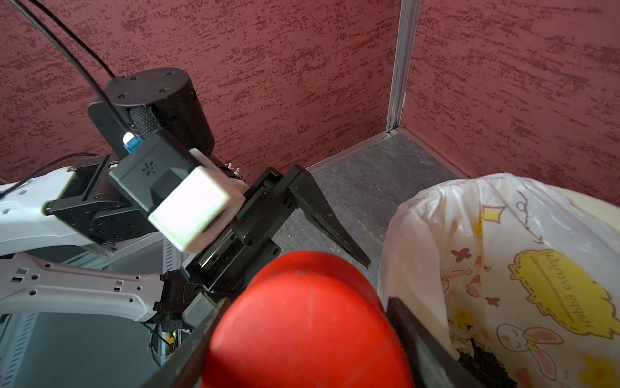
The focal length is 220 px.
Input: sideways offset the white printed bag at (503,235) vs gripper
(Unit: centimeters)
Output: Right by 21.7 cm
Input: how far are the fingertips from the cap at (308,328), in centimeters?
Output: 3.3 cm
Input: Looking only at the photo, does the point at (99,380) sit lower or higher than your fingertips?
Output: Lower
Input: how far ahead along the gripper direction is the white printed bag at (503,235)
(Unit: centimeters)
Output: 13.4 cm
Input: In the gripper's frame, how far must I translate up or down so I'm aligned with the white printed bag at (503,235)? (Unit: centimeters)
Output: Down by 6.2 cm
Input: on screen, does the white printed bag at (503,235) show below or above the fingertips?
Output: Above
